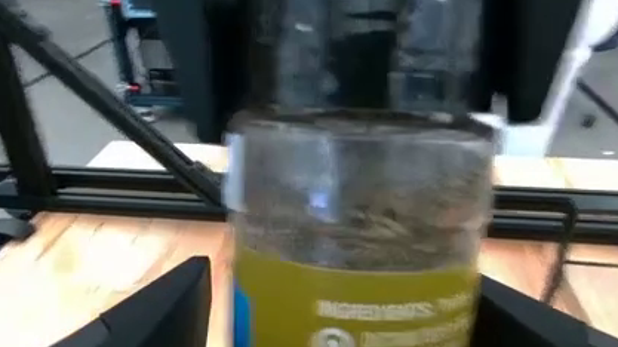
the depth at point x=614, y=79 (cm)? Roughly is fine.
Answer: 304 centimetres
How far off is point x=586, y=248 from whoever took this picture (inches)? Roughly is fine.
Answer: 19 inches
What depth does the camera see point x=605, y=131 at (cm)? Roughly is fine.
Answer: 242 centimetres
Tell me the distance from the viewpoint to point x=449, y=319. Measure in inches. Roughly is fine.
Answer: 3 inches
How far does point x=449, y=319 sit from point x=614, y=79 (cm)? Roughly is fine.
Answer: 353 centimetres
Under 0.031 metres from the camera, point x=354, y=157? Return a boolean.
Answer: false
